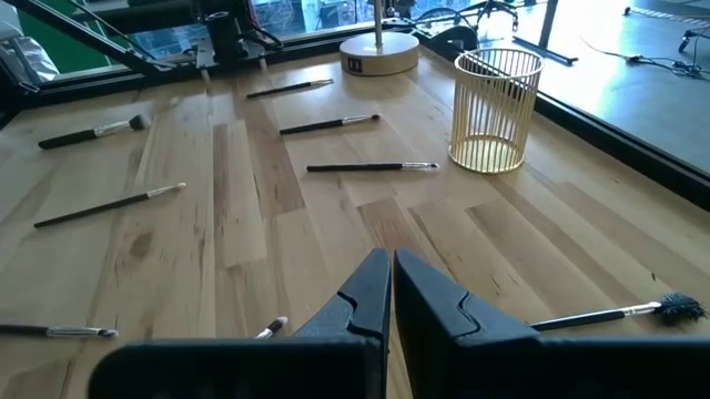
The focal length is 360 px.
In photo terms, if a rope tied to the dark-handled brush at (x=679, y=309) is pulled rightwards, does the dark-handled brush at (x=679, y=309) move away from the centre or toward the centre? Away from the centre
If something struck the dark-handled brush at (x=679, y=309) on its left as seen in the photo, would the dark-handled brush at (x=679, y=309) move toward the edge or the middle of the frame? The edge
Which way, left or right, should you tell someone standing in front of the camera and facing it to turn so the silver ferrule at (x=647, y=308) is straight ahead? Left
